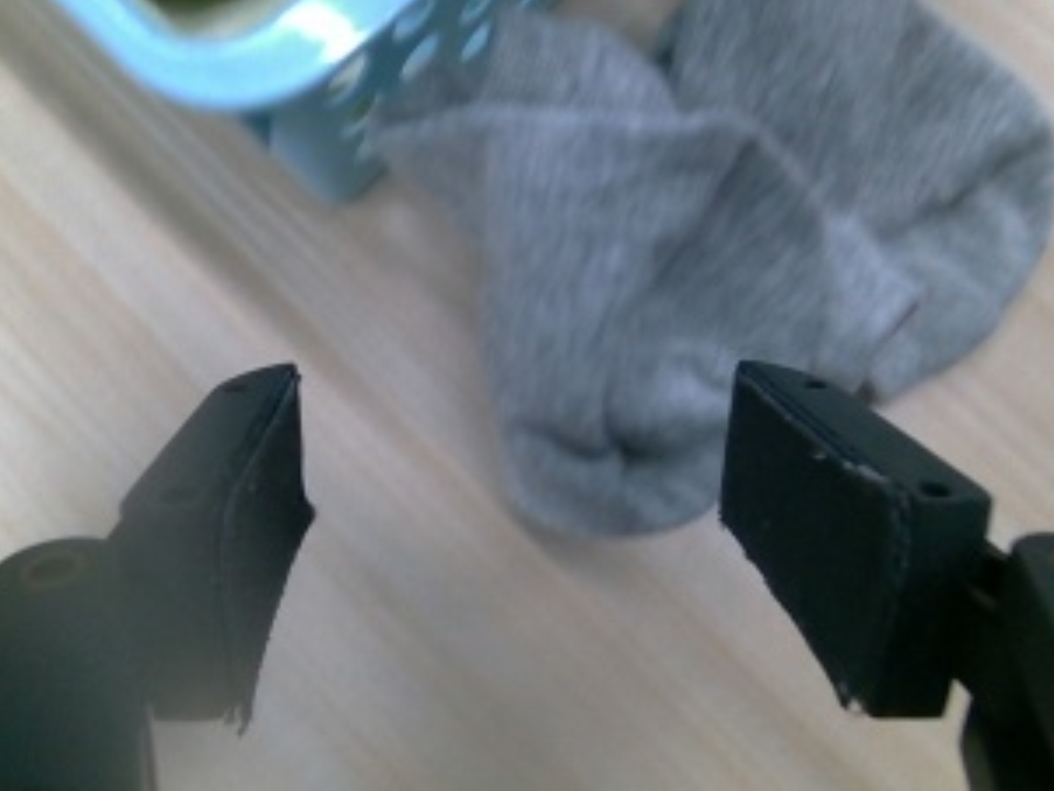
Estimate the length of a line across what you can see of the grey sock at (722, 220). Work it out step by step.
Actual span ≈ 12.6 cm
Endpoints: (487, 310), (1030, 104)
Apparent span = sqrt((1030 - 487)^2 + (310 - 104)^2) = 581 px
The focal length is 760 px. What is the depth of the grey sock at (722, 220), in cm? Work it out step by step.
Distance = focal length * actual span / apparent span = 760 * 12.6 / 581 = 16.5 cm
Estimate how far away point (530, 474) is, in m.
0.16
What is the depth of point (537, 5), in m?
0.16
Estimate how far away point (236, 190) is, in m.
0.18
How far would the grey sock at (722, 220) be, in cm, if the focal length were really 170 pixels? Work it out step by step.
Distance = focal length * actual span / apparent span = 170 * 12.6 / 581 = 3.7 cm
